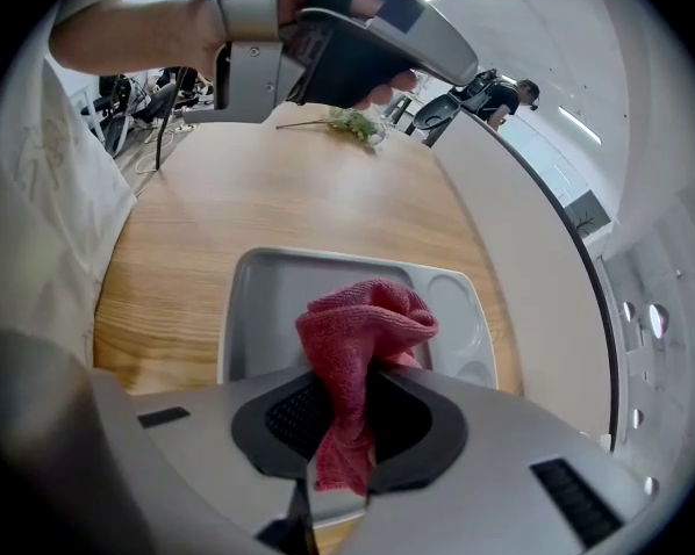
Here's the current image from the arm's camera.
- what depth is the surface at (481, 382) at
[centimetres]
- The depth is 14.6 cm.
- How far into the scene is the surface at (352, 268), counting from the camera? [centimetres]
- It's about 14.6 cm away.
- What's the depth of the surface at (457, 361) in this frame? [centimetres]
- Roughly 14.3 cm.
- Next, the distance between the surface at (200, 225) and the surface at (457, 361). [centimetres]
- My estimate is 33.5 cm.
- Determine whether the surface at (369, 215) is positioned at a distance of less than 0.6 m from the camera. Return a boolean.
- true
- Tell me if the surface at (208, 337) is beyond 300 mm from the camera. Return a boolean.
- false
